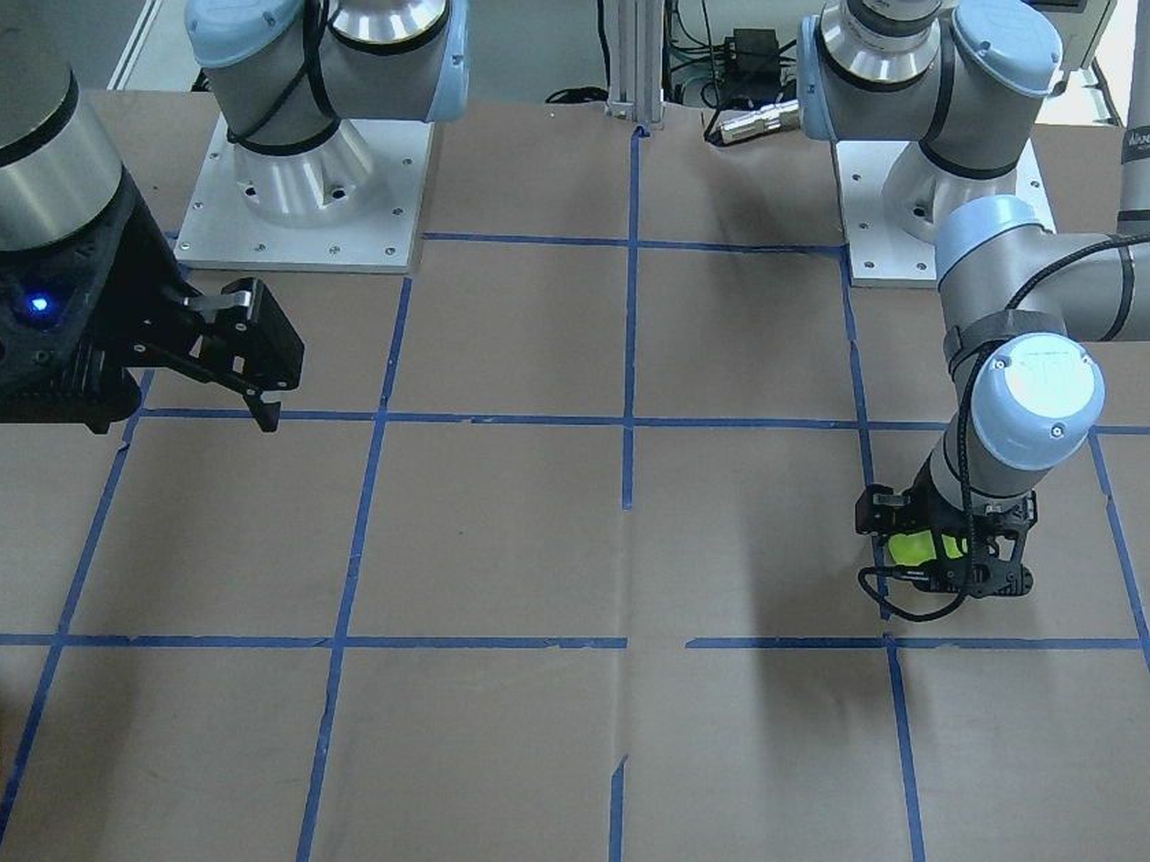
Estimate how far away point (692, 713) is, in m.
0.826
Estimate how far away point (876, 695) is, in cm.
83.6
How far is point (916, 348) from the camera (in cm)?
103.6
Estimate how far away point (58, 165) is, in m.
0.363
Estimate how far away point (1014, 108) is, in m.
0.954
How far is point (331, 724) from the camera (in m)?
0.802
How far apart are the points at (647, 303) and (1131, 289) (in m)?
0.538
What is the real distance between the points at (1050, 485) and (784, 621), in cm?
31.2
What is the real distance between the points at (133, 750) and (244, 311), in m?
0.509
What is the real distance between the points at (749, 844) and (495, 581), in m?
0.322
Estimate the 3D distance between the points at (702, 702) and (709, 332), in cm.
41.2
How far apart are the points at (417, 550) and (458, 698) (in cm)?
15.4
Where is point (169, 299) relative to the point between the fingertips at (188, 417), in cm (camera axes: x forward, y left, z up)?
-9.8, -4.4, 4.6
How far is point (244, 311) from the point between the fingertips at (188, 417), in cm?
12.1
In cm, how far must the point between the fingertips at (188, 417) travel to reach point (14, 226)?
18.8
